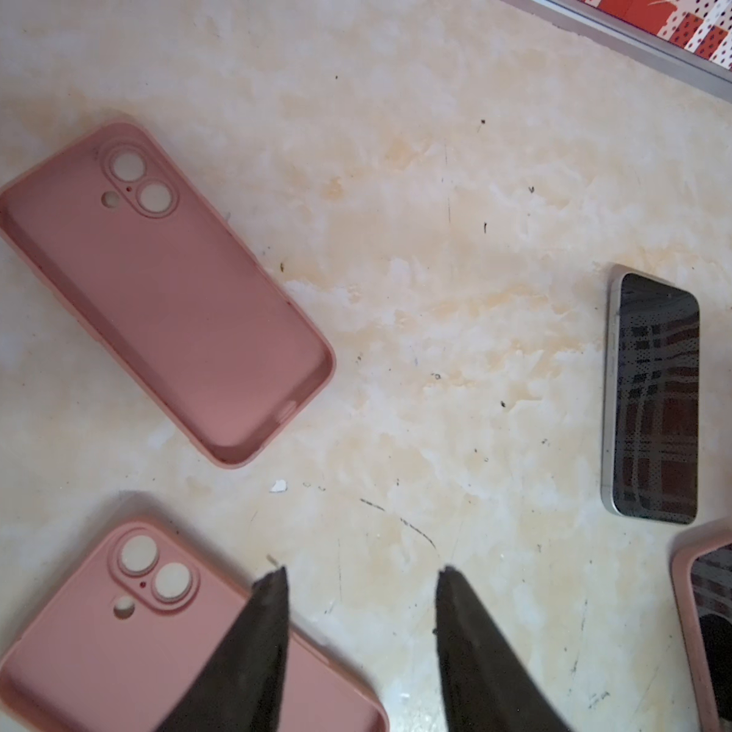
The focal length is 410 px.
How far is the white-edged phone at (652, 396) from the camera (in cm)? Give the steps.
Actual size: about 14.5 cm
Edge pixels: (648, 519), (656, 279)
Apparent size = sqrt((656 - 648)^2 + (519 - 279)^2) = 240 px
Depth = focal length * actual size / apparent size = 410 * 14.5 / 240 = 24.8 cm
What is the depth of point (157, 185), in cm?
19.6
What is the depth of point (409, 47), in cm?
25.8
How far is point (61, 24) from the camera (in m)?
0.197
